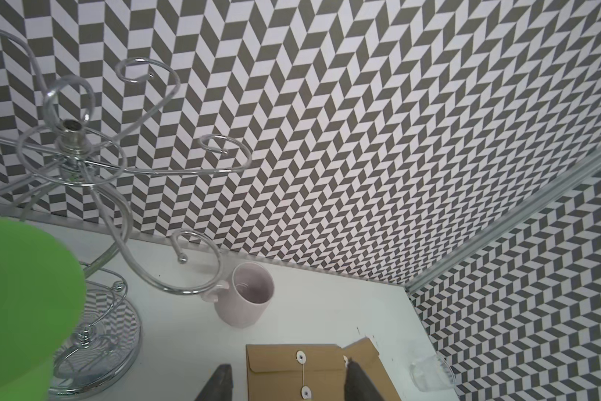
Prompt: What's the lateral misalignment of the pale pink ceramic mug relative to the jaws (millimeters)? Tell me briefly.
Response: For the pale pink ceramic mug: 64 millimeters left.

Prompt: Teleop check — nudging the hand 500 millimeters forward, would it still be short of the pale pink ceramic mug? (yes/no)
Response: no

